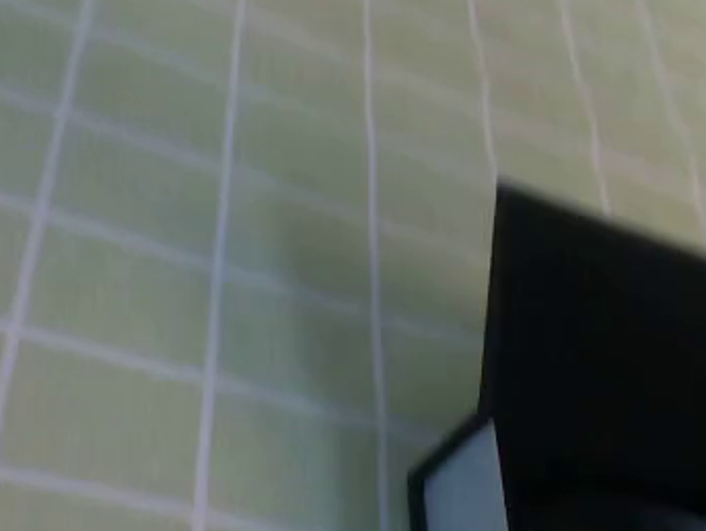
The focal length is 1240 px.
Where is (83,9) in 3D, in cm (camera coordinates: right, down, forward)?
(-8.5, -8.1, 40.1)

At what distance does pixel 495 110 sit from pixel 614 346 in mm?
188

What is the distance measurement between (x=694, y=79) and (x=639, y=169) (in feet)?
0.323

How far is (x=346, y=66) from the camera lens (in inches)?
17.65

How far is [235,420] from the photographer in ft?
1.044

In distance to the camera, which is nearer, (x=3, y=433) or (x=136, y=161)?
(x=3, y=433)

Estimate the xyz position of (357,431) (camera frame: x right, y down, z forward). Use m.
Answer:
(0.001, 0.045, 0.334)

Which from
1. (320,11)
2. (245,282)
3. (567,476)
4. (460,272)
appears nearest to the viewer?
(567,476)

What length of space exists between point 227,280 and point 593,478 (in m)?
0.120

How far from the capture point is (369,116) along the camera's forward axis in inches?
17.07

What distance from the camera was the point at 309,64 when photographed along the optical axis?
43.8 centimetres

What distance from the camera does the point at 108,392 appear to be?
0.307m

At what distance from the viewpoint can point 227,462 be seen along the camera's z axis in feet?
1.014

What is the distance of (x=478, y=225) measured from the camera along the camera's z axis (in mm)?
421

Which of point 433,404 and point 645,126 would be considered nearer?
point 433,404

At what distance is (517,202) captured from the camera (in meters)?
0.309

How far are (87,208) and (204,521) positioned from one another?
9.9 cm

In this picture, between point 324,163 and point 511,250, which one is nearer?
point 511,250

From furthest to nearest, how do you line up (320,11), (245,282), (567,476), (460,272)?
(320,11) > (460,272) > (245,282) > (567,476)

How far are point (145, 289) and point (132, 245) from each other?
15 mm

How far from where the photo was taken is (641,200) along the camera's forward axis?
0.479 meters

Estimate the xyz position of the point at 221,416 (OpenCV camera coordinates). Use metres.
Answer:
(-0.034, 0.039, 0.317)

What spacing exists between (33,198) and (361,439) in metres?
0.109
